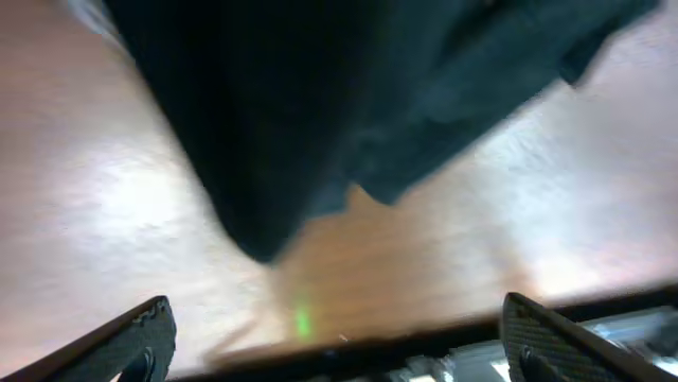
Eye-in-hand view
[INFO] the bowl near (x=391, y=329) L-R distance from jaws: Not visible
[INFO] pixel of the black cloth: (x=317, y=96)
